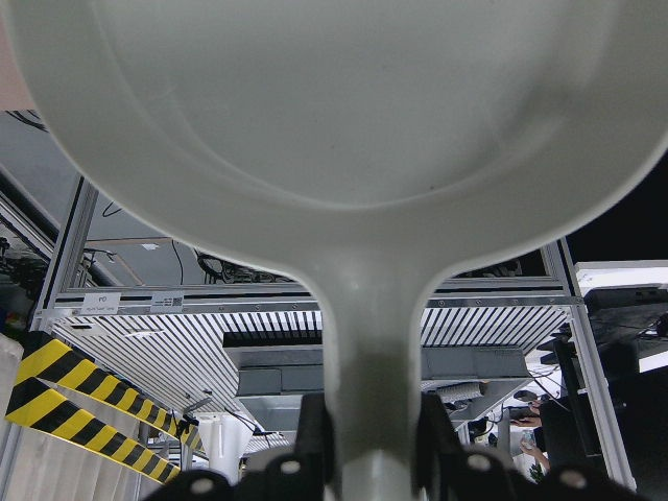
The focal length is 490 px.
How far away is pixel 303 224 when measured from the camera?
0.177m

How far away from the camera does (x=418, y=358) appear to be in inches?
5.64

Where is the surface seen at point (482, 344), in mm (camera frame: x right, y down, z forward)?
(379, 245, 1258)

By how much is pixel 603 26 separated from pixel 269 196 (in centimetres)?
14.0

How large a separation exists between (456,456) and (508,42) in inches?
6.23

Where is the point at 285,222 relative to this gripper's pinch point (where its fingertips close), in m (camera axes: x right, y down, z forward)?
(-0.030, -0.068, 0.016)

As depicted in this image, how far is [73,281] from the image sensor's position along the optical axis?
1.125 meters

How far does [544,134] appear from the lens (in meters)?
0.190

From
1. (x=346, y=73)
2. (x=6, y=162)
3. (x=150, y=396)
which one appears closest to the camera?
(x=346, y=73)

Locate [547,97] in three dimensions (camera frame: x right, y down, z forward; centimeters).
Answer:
(8.3, -6.0, 19.1)

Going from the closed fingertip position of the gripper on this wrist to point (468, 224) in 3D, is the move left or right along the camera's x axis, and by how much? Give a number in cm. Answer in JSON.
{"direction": "right", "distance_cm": 3.5}

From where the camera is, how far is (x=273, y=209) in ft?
0.607

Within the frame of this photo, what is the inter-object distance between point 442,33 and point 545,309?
38.65 inches

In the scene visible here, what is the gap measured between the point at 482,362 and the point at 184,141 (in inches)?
47.25

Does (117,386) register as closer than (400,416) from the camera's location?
No

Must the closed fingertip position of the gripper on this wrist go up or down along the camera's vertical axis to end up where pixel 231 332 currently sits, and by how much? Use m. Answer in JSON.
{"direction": "down", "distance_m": 0.135}

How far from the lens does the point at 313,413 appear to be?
143 millimetres

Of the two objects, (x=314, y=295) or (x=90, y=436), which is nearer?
(x=314, y=295)

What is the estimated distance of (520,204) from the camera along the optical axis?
0.170 m

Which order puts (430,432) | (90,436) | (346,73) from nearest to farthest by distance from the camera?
(430,432), (346,73), (90,436)

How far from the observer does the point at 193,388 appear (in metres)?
1.578

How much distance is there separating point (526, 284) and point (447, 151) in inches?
37.52

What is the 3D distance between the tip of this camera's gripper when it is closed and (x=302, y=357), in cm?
109.3

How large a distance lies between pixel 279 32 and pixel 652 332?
1475mm

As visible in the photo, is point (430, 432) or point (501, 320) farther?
point (501, 320)

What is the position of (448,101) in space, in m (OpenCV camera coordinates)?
(0.045, -0.060, 0.197)

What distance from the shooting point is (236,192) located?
18.7 centimetres
